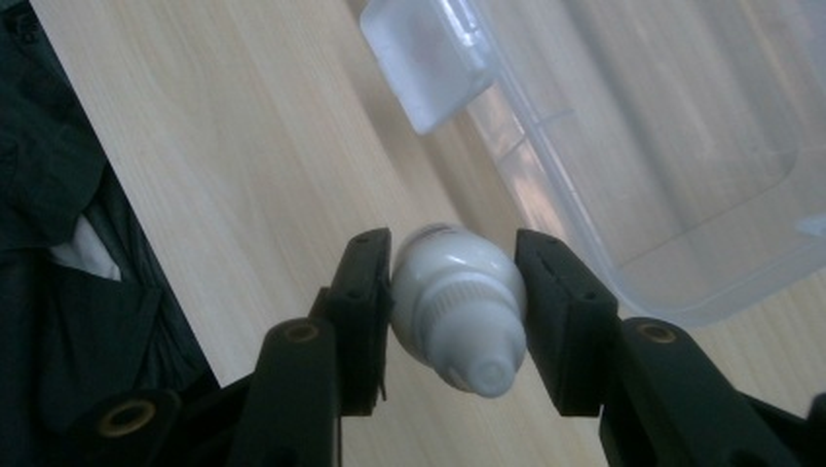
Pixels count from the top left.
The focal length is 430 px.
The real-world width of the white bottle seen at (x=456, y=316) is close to 27 millimeters.
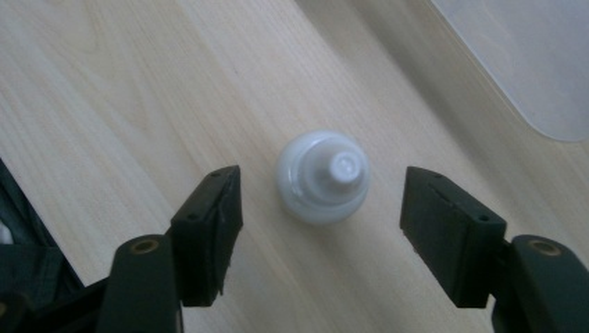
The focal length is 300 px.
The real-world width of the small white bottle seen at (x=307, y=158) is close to 43 millimeters.
